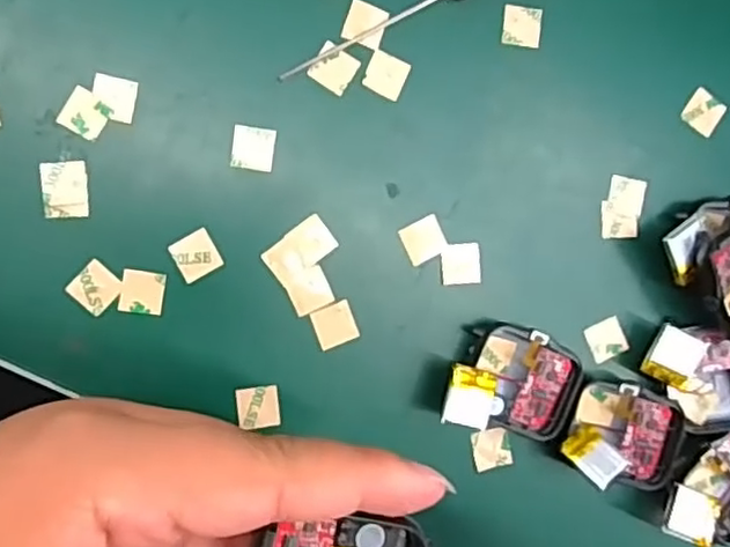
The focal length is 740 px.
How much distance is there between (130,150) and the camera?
0.262 meters

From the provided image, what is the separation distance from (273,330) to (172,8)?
0.124m

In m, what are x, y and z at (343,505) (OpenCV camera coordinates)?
(-0.006, 0.052, 0.172)

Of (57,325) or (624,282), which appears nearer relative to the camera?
(57,325)

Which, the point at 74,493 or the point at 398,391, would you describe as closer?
the point at 74,493

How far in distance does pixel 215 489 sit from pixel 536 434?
172 millimetres

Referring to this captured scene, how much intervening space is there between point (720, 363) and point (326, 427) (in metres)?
0.160

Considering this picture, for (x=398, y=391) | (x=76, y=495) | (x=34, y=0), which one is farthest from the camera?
(x=398, y=391)

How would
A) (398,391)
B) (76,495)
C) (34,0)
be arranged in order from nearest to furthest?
(76,495) < (34,0) < (398,391)

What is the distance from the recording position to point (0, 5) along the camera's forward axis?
0.814 ft

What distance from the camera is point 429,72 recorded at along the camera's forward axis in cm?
28.4

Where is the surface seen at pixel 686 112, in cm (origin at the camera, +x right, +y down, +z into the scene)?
(13.0, -6.6, 30.9)

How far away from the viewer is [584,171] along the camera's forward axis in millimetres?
303

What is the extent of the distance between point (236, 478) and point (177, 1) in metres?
0.179

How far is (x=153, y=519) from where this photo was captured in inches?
6.00

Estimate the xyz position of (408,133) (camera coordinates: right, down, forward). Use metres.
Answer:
(0.016, -0.055, 0.285)

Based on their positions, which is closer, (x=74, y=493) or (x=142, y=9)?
(x=74, y=493)

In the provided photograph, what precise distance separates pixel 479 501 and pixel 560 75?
0.563 feet

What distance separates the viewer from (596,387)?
306 millimetres

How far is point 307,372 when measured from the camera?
0.930ft

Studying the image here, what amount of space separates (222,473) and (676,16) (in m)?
0.261

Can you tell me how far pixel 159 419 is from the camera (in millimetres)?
168

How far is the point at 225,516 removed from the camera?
0.521ft
